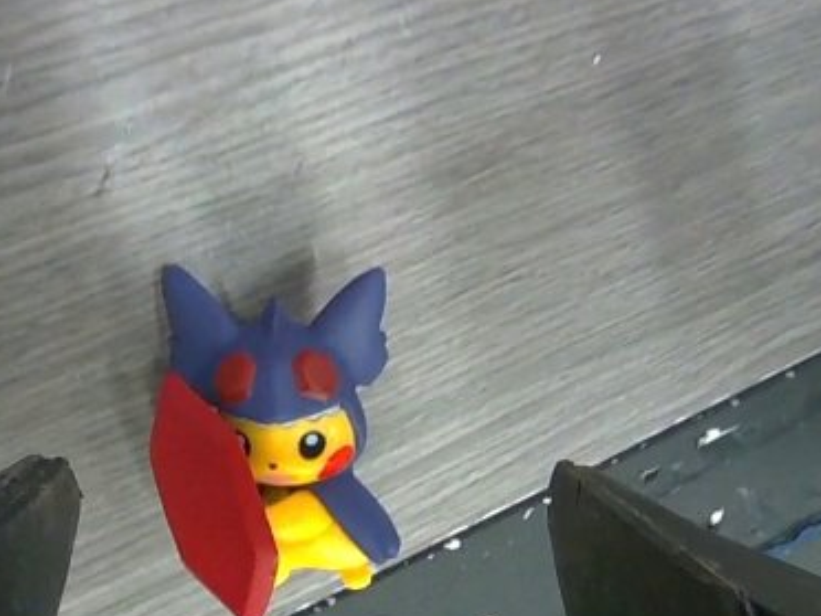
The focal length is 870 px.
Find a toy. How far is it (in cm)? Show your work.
Pixel: (261, 418)
Edge pixels: (150, 449), (364, 438)
Size in the image = √((364 − 150)² + (449 − 438)²) = 214 px
Actual size ≈ 4.4 cm
Distance from the camera = focal length × actual size ÷ size in the image = 870 × 4.4 ÷ 214 = 17.9 cm
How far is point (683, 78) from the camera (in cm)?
22.3
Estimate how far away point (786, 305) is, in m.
0.26
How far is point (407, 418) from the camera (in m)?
0.22
